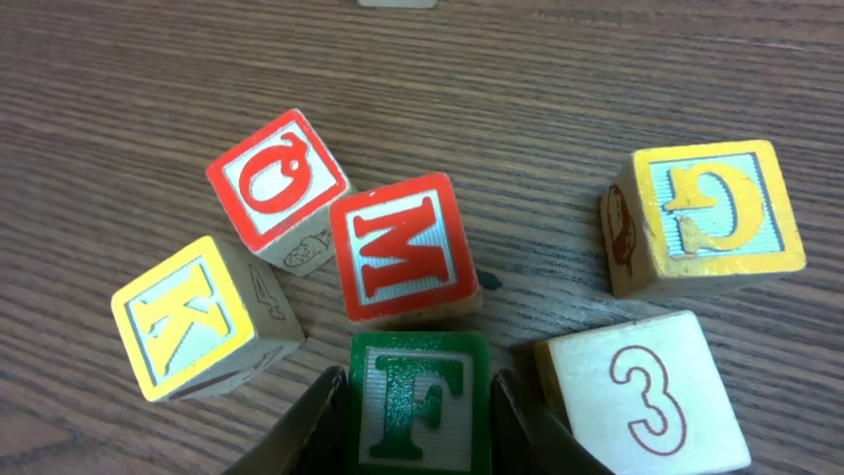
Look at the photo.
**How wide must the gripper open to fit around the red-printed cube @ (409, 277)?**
about 1.2 in

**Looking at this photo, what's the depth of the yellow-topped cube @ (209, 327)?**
about 3.9 in

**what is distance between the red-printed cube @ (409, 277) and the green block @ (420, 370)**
about 0.8 in

